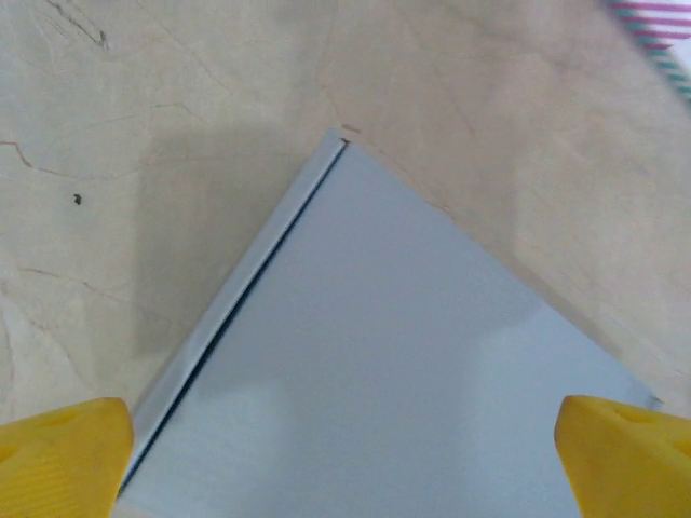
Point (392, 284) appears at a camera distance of 15.1cm.
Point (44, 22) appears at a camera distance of 14.1cm.
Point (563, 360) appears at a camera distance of 18.0cm.
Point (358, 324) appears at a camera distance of 14.6cm.
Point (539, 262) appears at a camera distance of 21.7cm.
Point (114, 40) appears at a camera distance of 14.9cm.
